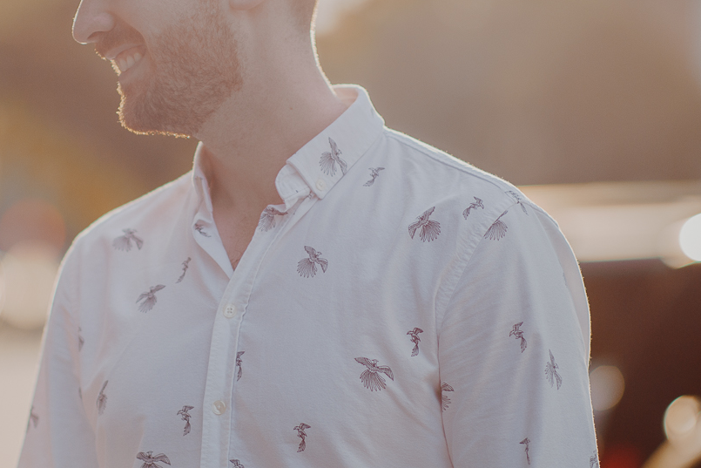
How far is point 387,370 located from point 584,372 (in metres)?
0.30

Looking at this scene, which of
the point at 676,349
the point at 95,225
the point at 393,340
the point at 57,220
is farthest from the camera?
the point at 57,220

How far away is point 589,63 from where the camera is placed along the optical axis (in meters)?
50.8

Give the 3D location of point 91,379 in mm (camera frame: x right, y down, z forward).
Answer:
(-467, 264, 2462)

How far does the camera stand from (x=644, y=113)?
5011cm

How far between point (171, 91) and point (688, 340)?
137 inches

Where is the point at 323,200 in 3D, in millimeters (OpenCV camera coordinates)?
(-48, -57, 2393)

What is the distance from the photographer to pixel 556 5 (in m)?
56.3

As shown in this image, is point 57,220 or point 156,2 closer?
point 156,2

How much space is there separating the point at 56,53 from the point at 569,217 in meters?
16.8

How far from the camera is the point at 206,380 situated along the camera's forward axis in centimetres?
228

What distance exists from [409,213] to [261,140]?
0.35 metres

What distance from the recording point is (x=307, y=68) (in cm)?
256

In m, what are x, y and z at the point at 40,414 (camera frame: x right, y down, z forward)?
(-0.58, 0.34, 2.54)

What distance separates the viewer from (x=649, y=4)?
69.6 metres

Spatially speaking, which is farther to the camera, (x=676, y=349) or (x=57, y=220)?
(x=57, y=220)

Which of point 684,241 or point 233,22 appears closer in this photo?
point 233,22

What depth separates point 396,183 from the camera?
7.78ft

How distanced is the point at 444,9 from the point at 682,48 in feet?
51.8

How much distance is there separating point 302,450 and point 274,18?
0.80 m

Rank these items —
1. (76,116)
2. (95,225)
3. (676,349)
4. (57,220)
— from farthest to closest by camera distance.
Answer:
(57,220) → (76,116) → (676,349) → (95,225)

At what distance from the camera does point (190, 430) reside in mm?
2269

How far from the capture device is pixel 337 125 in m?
2.46
